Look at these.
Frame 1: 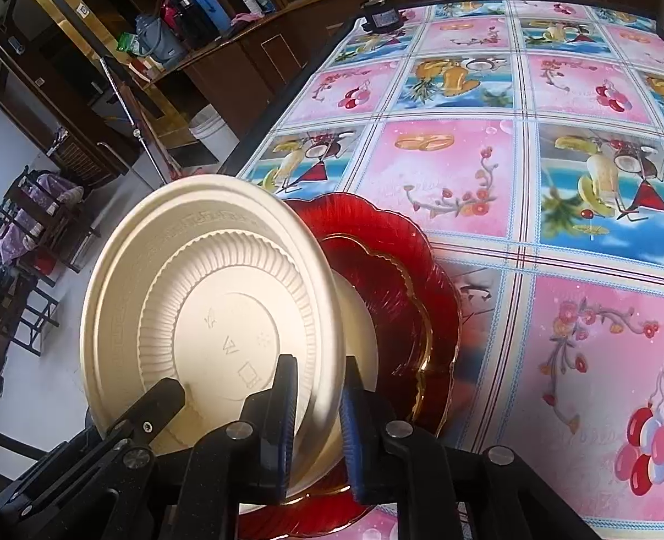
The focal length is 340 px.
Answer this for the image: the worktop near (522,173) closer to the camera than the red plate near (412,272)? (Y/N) N
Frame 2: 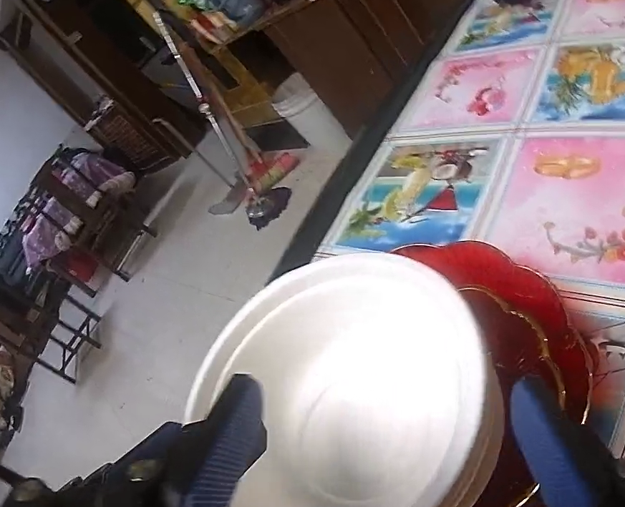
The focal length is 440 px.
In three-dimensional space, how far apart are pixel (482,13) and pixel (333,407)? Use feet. 1.8 feet
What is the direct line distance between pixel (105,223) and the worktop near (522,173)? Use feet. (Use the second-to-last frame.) 10.7 feet
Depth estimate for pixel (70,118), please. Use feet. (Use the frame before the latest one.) 8.1 feet
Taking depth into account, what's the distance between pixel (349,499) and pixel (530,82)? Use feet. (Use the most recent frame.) 1.3 feet
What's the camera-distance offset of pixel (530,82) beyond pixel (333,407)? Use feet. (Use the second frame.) 0.5 feet
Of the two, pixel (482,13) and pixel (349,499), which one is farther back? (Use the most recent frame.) pixel (482,13)
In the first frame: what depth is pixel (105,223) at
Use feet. 8.5 feet
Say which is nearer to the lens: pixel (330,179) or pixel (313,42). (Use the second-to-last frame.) pixel (330,179)
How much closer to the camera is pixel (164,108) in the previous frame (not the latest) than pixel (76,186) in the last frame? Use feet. 3.1 feet
